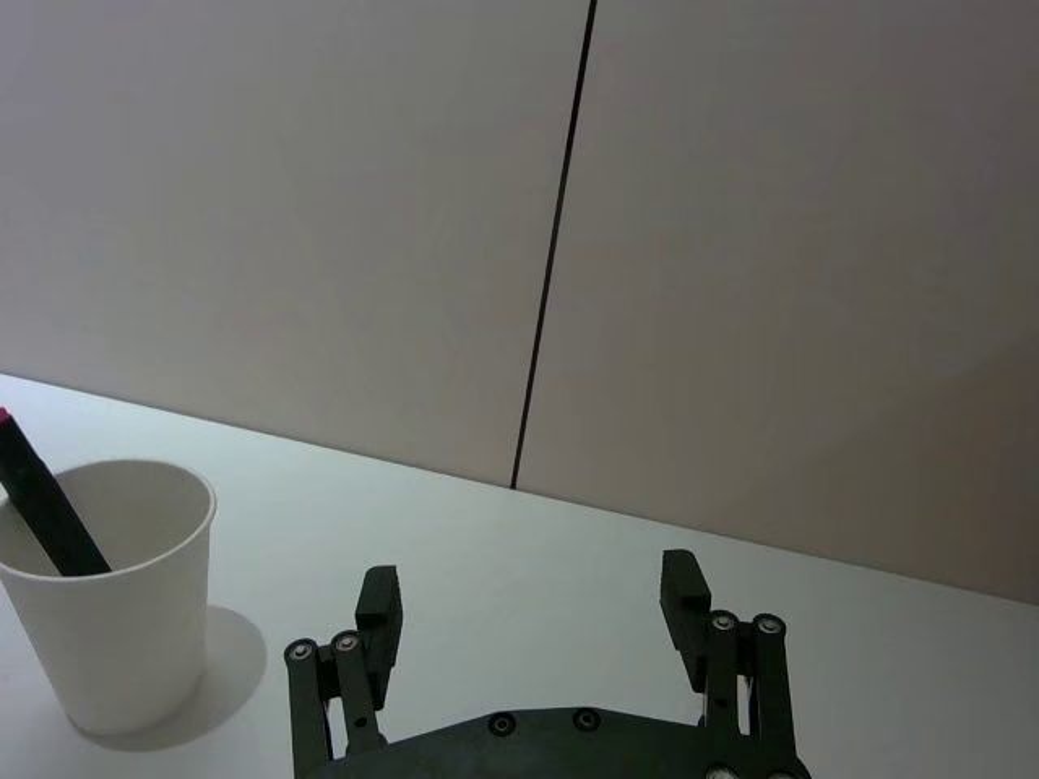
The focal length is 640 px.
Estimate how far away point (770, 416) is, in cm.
45.9
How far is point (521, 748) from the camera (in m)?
0.099
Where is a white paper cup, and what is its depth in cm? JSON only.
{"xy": [117, 636], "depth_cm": 26.9}
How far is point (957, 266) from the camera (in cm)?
38.5
